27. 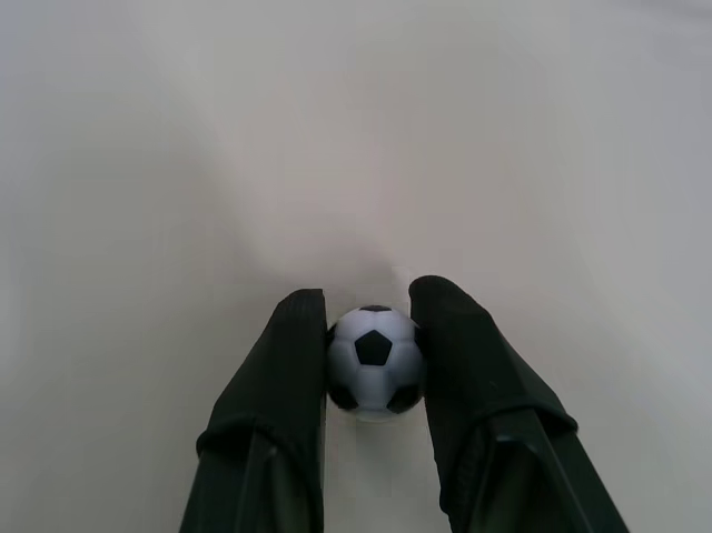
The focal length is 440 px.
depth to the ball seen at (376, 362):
0.078 m.
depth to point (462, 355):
0.067 m.
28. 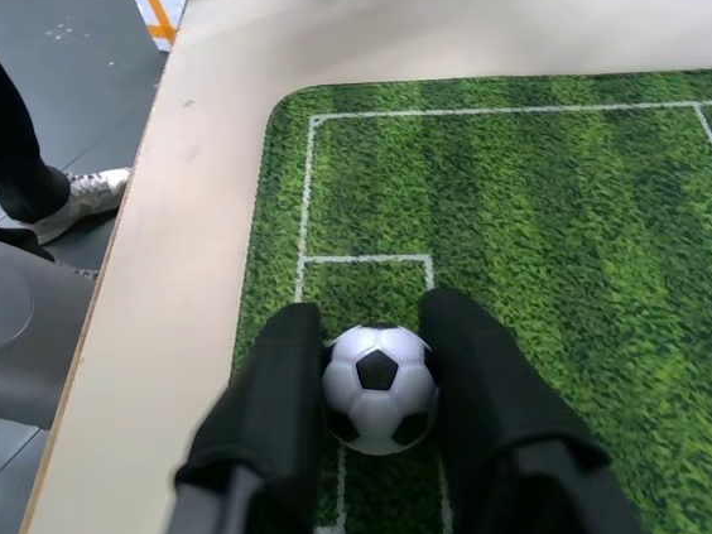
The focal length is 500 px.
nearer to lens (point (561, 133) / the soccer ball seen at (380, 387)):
The soccer ball seen at (380, 387).
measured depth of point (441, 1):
0.186 m.
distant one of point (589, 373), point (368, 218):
Point (368, 218).
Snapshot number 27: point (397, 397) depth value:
0.079 m.
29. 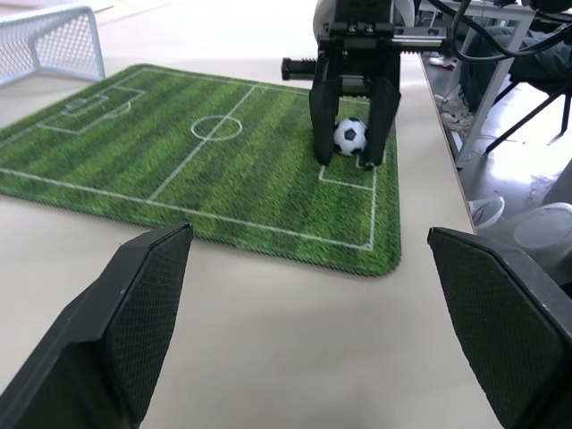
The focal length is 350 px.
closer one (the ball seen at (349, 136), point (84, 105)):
The ball seen at (349, 136).
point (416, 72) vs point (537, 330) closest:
Point (537, 330).
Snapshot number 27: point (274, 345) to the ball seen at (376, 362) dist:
0.019 m.
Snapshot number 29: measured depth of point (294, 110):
0.269 m.
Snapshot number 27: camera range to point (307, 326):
0.075 m.
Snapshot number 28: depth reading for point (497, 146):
0.132 m.
